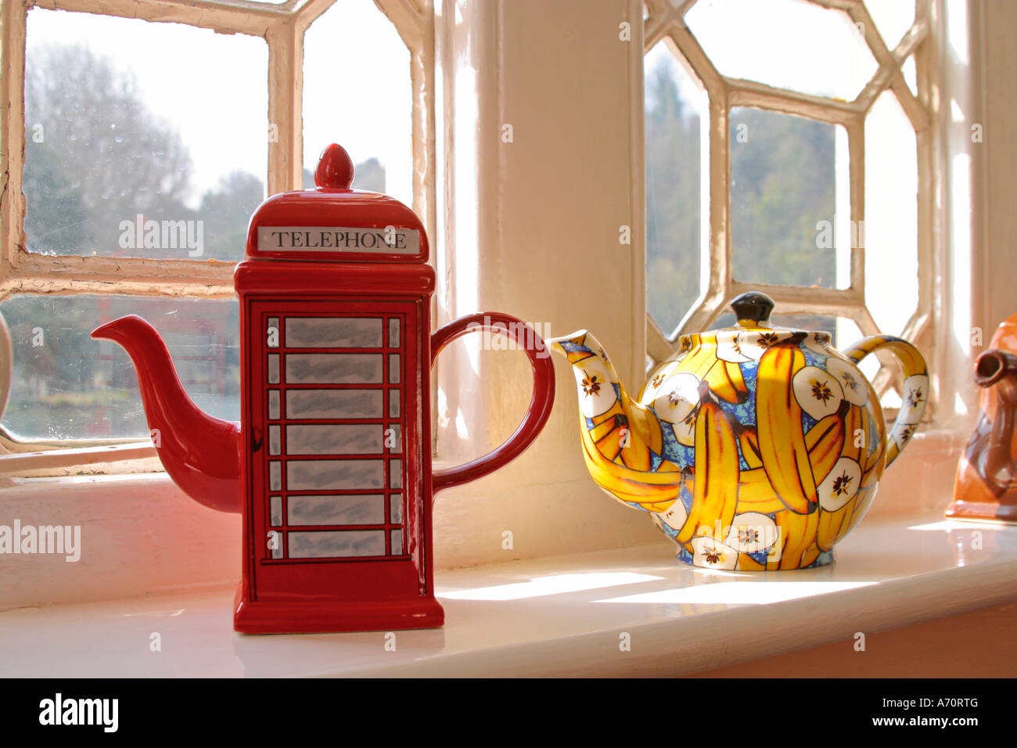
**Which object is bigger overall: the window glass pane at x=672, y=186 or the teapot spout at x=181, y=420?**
the window glass pane

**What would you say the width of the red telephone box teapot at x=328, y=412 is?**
approximately 0.197 m

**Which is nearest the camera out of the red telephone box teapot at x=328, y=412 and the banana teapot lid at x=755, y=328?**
the red telephone box teapot

